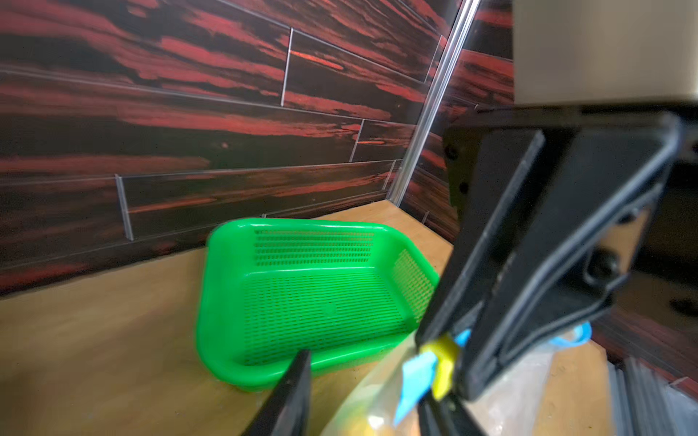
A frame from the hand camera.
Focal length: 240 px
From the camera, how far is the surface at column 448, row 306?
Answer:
I'd estimate 77 millimetres.
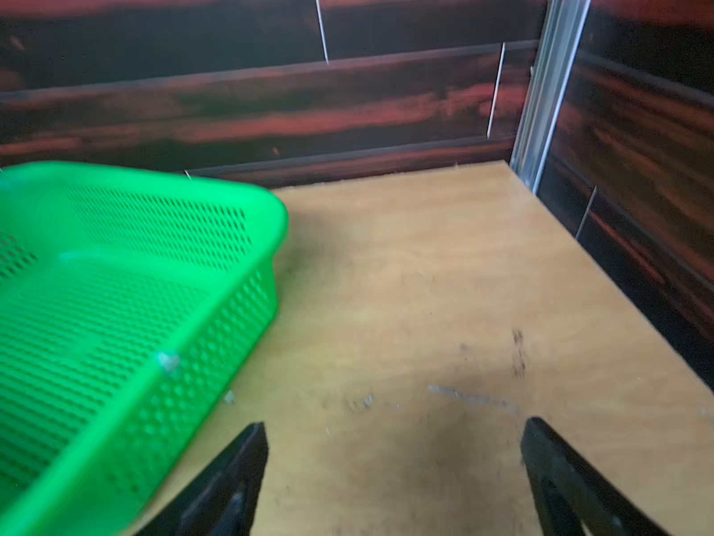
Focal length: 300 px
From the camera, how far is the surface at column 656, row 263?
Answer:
I'd estimate 263 millimetres.
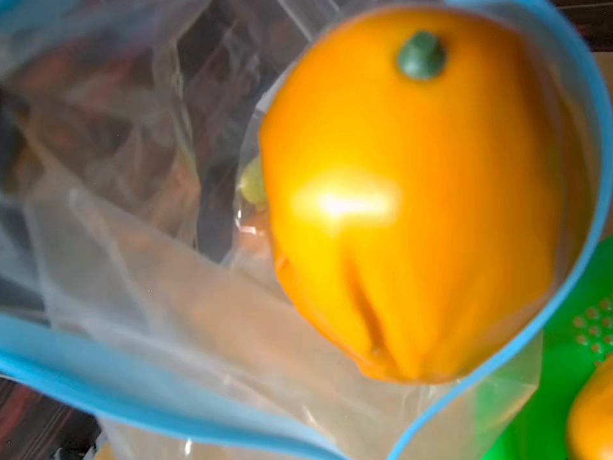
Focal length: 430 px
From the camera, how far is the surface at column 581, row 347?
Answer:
I'd estimate 202 millimetres.
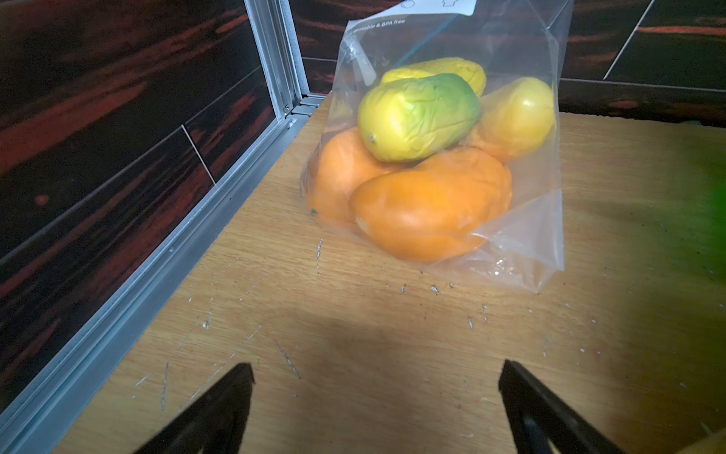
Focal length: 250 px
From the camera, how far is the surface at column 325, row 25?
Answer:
I'd estimate 351 millimetres.
